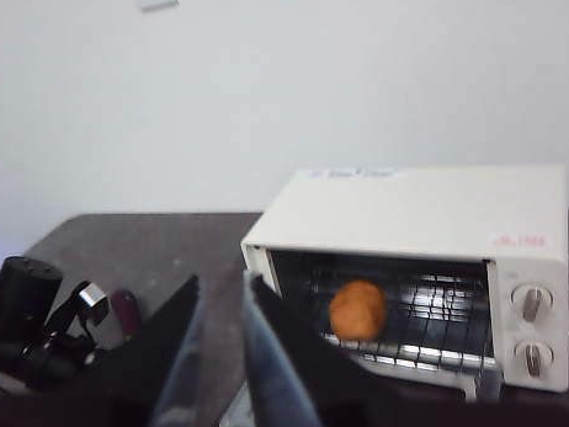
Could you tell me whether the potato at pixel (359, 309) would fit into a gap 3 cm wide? no
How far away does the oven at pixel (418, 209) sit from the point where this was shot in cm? about 67.7 cm
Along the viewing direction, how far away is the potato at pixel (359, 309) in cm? about 67.8 cm
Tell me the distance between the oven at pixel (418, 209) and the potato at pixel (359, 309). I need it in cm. about 14.1 cm
